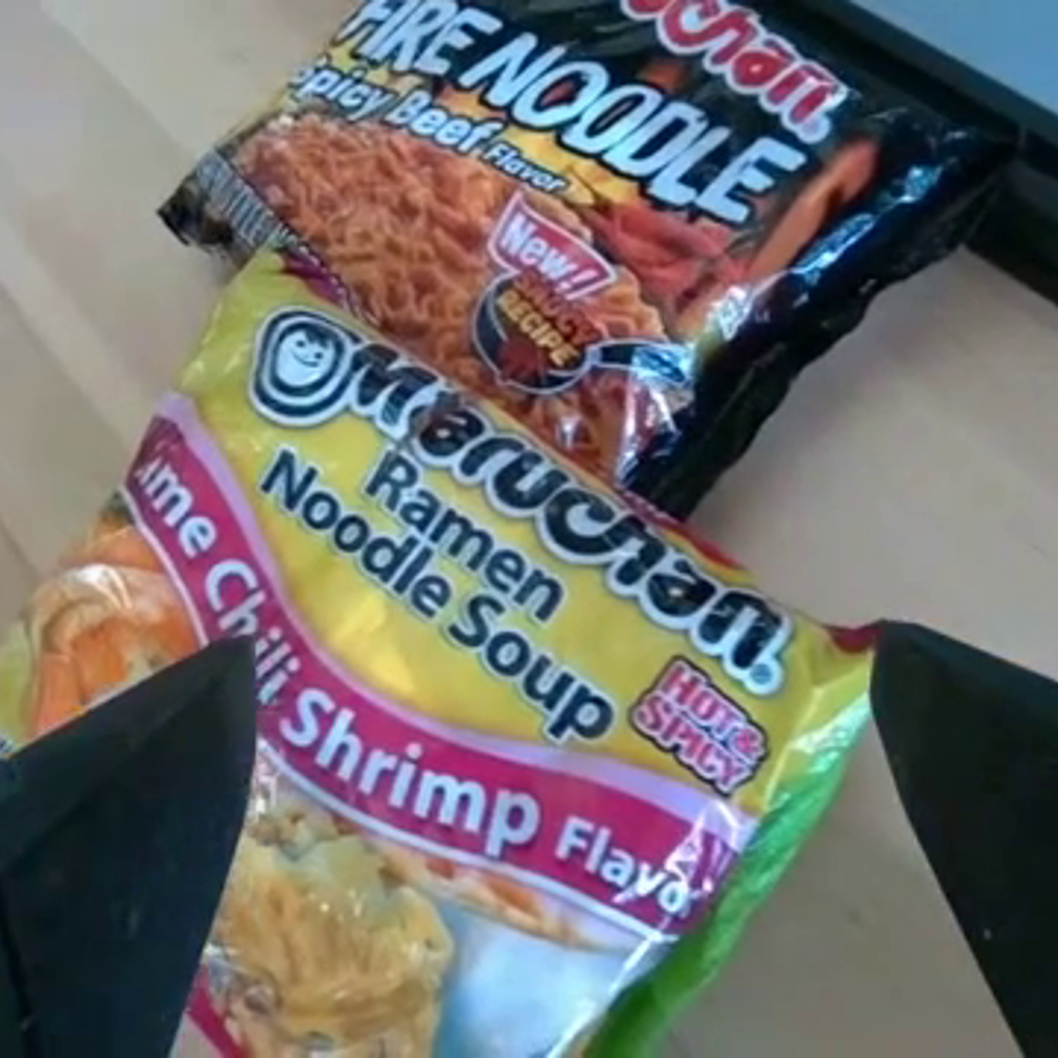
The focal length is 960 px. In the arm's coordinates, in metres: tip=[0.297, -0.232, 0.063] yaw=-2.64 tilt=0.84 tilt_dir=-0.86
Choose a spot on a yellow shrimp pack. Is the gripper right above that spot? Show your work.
Yellow shrimp pack: at (442, 747)
Going straight down, the gripper lands at: (587, 746)
Offset right in the image ≈ -0.021 m
Offset up in the image ≈ 0.000 m
Image right, in the arm's axes = (cos(yaw), sin(yaw)) = (cos(-2.64), sin(-2.64)) = (-0.877, -0.481)
Image up, in the arm's axes = (-sin(yaw), cos(yaw)) = (0.481, -0.877)
Move = offset right * image right + offset up * image up = -0.021 * (-0.877, -0.481) + 0.000 * (0.481, -0.877) = (0.018, 0.010) m
Target = tip + move = (0.297, -0.232) + (0.018, 0.010) = (0.315, -0.222) m
Distance to move = sqrt(0.018^2 + 0.010^2) = 0.021 m
Lined up (within 0.02 m)? 0.021 >= 0.02, so no
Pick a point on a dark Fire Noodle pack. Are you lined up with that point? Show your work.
Dark Fire Noodle pack: at (601, 177)
Going straight down, the gripper lands at: (587, 746)
Offset right in the image ≈ 0.008 m
Offset up in the image ≈ 0.106 m
Image right, in the arm's axes = (cos(yaw), sin(yaw)) = (cos(-2.64), sin(-2.64)) = (-0.877, -0.481)
Image up, in the arm's axes = (-sin(yaw), cos(yaw)) = (0.481, -0.877)
Move = offset right * image right + offset up * image up = 0.008 * (-0.877, -0.481) + 0.106 * (0.481, -0.877) = (0.044, -0.097) m
Target = tip + move = (0.297, -0.232) + (0.044, -0.097) = (0.341, -0.329) m
Distance to move = sqrt(0.044^2 + (-0.097)^2) = 0.107 m
Lined up (within 0.02 m)? 0.107 >= 0.02, so no
